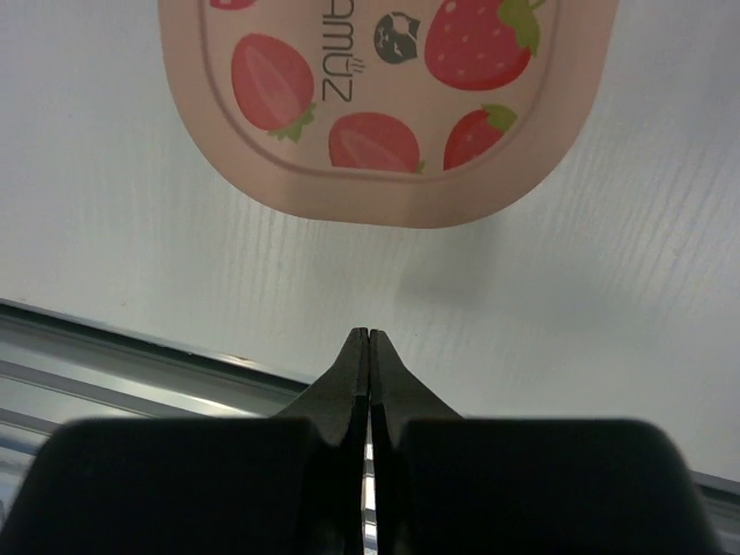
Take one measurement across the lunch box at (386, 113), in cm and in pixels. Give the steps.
Real size ≈ 9.6 cm
Endpoints: (179, 113), (587, 113)
Apparent size = 587 − 179 = 408 px
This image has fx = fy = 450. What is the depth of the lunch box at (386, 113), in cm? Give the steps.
Distance = focal length × real size / apparent size = 450 × 9.6 / 408 = 10.6 cm
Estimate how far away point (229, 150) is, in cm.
11.2
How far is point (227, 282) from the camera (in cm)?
17.9
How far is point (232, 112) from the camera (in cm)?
10.8
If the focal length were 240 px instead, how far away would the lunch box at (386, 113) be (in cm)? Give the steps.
Distance = focal length × real size / apparent size = 240 × 9.6 / 408 = 5.6 cm
